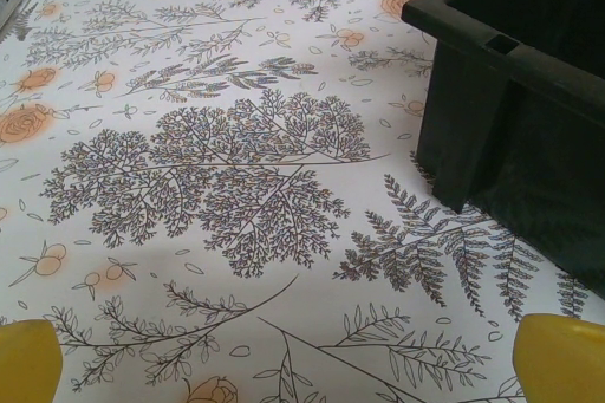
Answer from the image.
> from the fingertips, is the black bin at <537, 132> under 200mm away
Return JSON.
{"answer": true}
